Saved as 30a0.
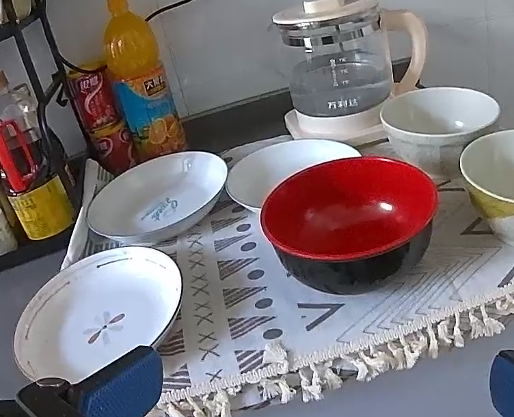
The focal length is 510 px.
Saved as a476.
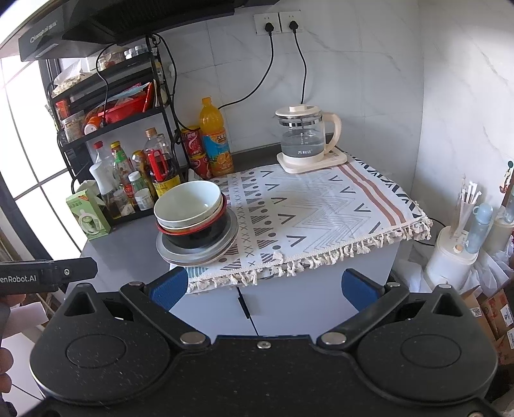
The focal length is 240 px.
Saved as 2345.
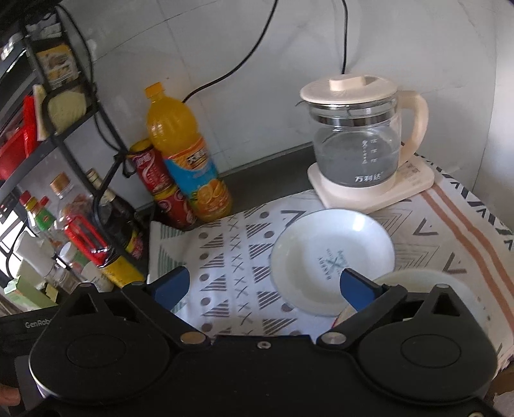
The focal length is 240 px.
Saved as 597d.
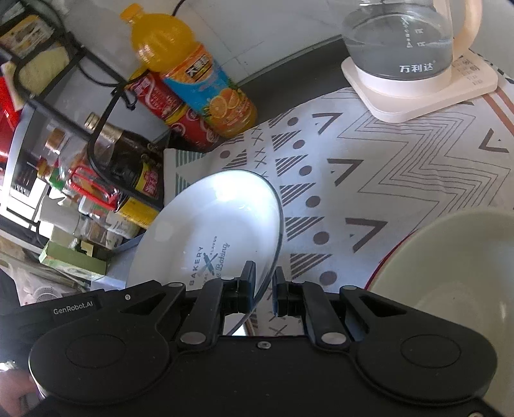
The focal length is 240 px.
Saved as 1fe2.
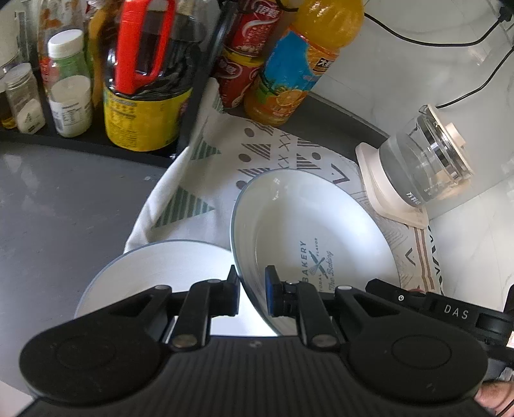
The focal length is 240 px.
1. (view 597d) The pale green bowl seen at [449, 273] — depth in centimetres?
Around 12.5cm.
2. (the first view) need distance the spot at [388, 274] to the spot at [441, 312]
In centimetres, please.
Around 6.9cm, point to point.
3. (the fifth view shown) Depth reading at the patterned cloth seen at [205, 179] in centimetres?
Roughly 29.0cm from the viewpoint.
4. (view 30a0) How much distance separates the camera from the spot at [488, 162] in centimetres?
52.2cm.
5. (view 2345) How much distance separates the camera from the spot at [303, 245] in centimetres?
About 36.5cm.
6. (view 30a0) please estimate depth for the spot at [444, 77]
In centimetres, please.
That's 92.1cm.
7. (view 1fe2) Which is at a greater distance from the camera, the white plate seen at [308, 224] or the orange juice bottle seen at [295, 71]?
The orange juice bottle is further away.
